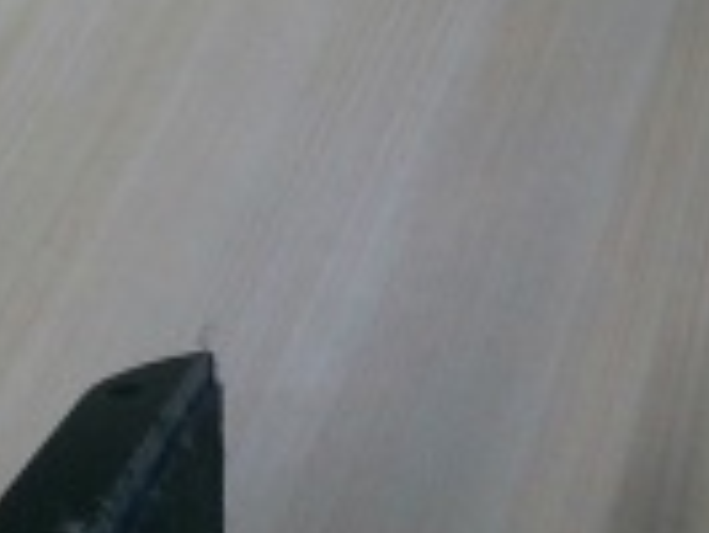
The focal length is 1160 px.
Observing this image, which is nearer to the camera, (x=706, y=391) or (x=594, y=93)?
(x=706, y=391)

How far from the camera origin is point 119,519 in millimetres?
77

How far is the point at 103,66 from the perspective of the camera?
21.6 centimetres

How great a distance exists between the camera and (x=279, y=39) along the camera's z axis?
21.4 cm

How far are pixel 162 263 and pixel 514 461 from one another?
2.61 inches

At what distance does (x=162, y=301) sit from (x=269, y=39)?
0.057m

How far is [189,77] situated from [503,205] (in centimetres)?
6.3

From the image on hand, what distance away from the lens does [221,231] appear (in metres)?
0.191

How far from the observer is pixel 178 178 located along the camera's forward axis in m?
0.199

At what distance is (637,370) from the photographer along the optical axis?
16.7 cm

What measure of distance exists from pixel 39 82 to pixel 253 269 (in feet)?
0.197

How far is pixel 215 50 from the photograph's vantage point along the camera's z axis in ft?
0.703

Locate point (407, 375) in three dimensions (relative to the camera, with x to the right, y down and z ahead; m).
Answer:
(0.008, 0.016, 0.172)

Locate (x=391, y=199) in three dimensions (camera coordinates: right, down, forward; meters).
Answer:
(0.006, -0.011, 0.190)

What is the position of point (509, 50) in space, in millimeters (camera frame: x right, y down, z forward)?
(27, -38, 205)

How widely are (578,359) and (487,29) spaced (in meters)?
0.069

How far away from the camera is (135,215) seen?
0.195 m

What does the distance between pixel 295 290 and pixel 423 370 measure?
1.00 inches

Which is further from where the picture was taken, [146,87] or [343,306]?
[146,87]

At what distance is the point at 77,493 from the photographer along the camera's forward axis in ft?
0.256

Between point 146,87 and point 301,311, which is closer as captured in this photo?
point 301,311
